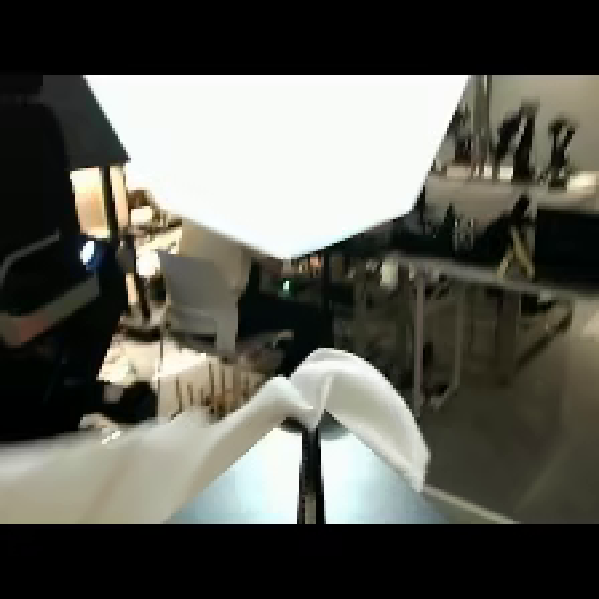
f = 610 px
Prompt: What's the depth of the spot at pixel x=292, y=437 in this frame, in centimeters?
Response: 14

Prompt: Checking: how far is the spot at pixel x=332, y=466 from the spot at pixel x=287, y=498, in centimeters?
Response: 2

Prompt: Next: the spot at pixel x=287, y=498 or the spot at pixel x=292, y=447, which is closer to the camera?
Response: spot at pixel x=287, y=498

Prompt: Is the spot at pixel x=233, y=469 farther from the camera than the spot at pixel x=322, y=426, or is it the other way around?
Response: spot at pixel x=322, y=426

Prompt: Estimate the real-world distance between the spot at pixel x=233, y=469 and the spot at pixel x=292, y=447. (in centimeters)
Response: 2

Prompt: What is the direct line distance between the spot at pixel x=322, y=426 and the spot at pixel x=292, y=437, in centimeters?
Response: 1

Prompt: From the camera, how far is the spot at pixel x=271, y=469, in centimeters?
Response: 12

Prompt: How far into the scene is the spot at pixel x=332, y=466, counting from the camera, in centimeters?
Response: 13

